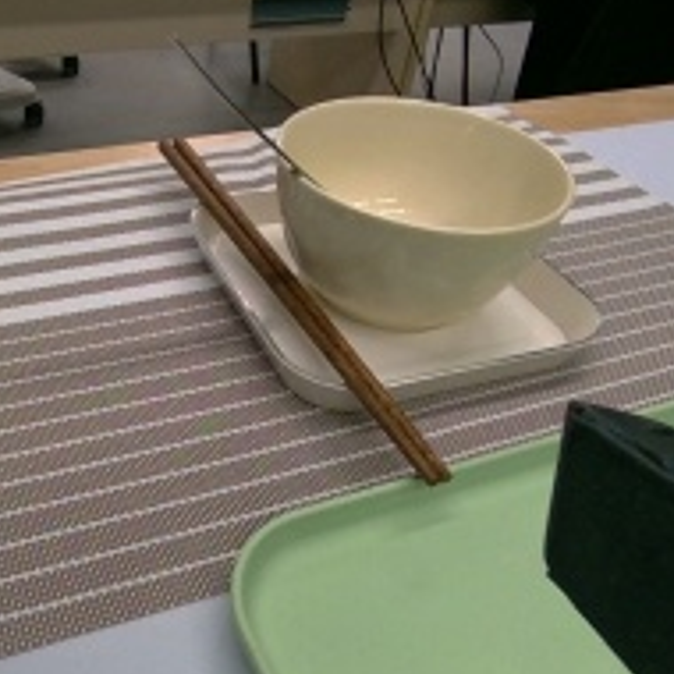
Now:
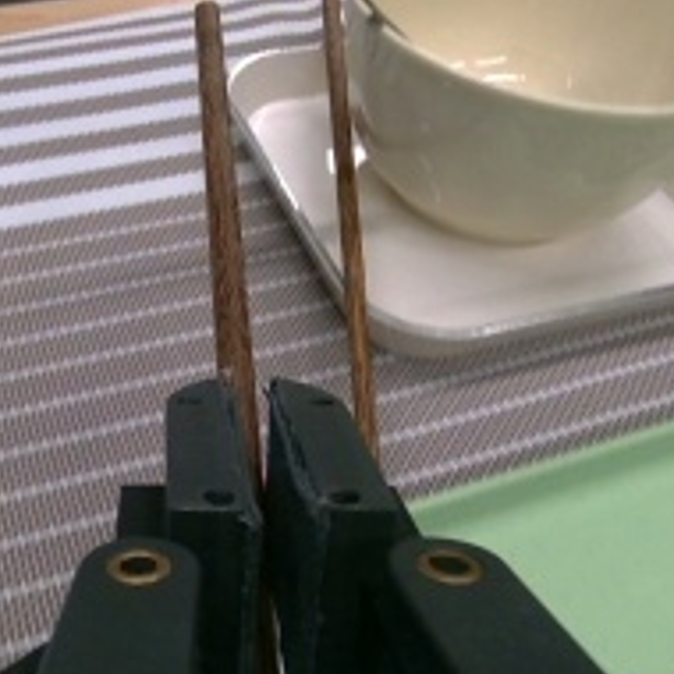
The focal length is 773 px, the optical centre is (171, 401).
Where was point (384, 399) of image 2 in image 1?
[314, 438]
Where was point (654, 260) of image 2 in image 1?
[514, 340]
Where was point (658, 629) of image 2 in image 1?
[512, 586]
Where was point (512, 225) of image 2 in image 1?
[404, 314]
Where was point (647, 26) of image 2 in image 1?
[494, 177]
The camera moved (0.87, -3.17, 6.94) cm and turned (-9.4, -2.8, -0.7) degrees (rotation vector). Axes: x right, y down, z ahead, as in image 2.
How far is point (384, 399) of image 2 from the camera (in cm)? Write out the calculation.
Same point in image 1: (314, 438)
Lens distortion: small
Without the rotation = (314, 438) rotated by (9.4, 2.8, 0.7) degrees = (355, 312)
Shift in y = 312 − 399 = -87 px
Pixels from centre = 312 − 401 = -89 px
Depth = (focal length × move down − pixels from centre × move ahead) ÷ shift = (773 × (-3.17) − (-89) × 6.94) ÷ (-87) = (-2450.41 − (-617.66)) ÷ (-87) = -1832.75 ÷ (-87) = 21.1 cm
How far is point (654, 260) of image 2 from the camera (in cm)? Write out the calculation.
Same point in image 1: (514, 340)
Lens distortion: small
Without the rotation = (514, 340) rotated by (9.4, 2.8, 0.7) degrees = (572, 211)
Shift in x = 572 − 654 = -82 px
Pixels from centre = 572 − 171 = 401 px
Depth = (focal length × move right − pixels from centre × move ahead) ÷ shift = (773 × 0.87 − 401 × 6.94) ÷ (-82) = (672.51 − 2782.94) ÷ (-82) = -2110.43 ÷ (-82) = 25.7 cm
